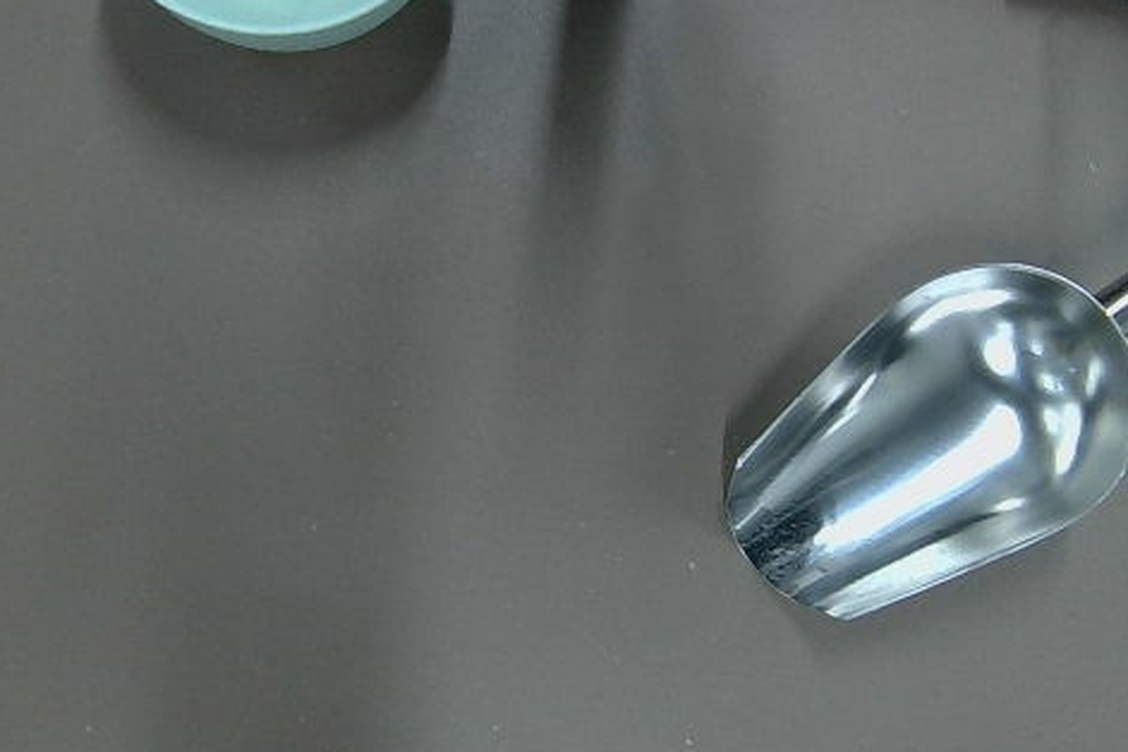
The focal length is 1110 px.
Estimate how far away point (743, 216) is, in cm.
43.0
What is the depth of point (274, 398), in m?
0.41
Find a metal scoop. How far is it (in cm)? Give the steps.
Position in the image: (975, 420)
Edges: (977, 267), (1084, 513)
Apparent size = √((1084 − 977)² + (513 − 267)²) = 268 px
Real size ≈ 9.3 cm
Distance = focal length × real size ÷ apparent size = 1110 × 9.3 ÷ 268 = 38.5 cm
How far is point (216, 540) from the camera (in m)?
0.41
